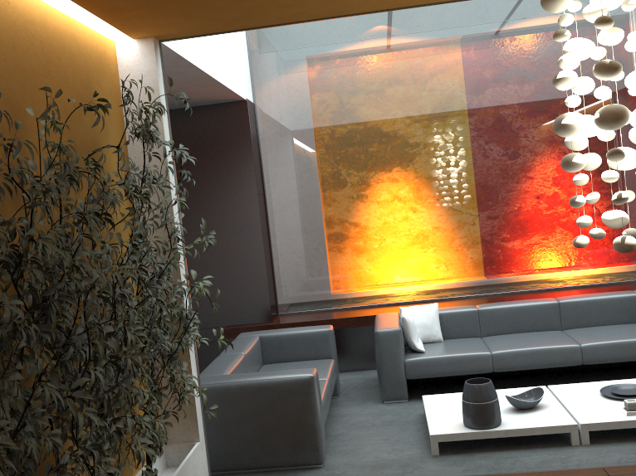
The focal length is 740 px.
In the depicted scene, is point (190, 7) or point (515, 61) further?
point (515, 61)

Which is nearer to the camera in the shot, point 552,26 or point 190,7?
point 190,7

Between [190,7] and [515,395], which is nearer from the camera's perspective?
[190,7]

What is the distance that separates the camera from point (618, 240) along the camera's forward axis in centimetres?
334

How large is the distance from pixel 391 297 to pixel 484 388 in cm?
313

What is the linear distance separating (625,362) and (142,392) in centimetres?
525

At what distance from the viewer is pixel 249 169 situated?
7.82m

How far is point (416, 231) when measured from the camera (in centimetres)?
819

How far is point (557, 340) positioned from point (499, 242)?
177 cm

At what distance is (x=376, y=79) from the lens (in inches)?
319

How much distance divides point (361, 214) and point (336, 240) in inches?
15.8

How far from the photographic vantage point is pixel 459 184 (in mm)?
8112

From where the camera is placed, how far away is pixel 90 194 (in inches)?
126

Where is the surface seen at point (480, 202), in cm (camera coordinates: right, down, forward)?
(178, -39, 810)

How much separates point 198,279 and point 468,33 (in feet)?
13.0

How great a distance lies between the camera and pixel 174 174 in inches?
188

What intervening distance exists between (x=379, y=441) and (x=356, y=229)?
3.11 m

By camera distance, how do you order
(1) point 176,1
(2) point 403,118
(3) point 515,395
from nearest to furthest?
(1) point 176,1, (3) point 515,395, (2) point 403,118

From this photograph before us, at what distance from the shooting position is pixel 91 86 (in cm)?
416

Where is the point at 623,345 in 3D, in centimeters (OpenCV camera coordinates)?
(259, 91, 633)

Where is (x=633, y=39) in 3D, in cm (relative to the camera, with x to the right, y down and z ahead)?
(149, -94, 348)

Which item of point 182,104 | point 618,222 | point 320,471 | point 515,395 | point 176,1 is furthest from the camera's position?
point 182,104

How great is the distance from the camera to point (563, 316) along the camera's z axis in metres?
7.03
